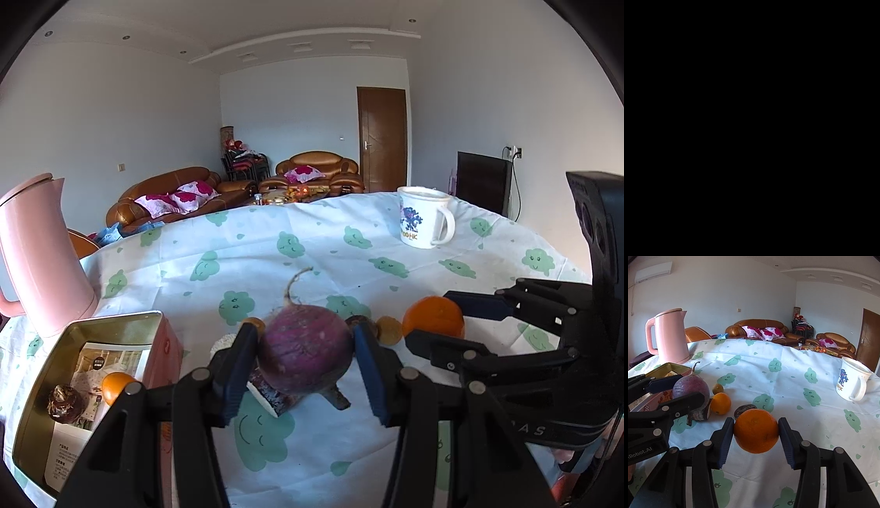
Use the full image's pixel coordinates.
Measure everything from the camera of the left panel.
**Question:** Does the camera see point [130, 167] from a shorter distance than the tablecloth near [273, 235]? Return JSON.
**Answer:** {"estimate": false}

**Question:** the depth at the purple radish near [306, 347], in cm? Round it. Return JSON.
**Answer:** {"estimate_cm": 10}

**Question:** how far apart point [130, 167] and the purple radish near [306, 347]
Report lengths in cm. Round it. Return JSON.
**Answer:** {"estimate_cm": 319}

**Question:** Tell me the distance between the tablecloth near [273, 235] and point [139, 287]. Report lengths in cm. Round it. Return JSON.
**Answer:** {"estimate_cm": 25}

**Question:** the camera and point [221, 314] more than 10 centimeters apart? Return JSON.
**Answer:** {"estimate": true}

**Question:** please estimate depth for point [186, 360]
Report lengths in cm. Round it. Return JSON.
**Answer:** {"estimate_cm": 20}

